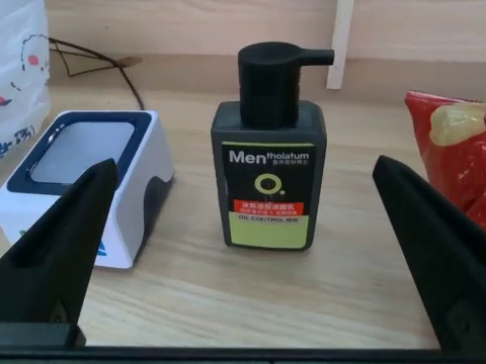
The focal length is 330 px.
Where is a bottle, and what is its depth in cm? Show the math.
Location: (268, 127)
Edge pixels: (212, 140), (325, 150)
Apparent size = √((325 − 212)² + (150 − 140)²) = 113 px
Real size ≈ 6.0 cm
Depth = focal length × real size / apparent size = 330 × 6.0 / 113 = 17.5 cm
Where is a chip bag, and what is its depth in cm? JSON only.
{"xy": [482, 141], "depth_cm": 18.8}
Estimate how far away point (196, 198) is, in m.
0.277
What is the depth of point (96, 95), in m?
0.470
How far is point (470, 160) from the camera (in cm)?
18.8
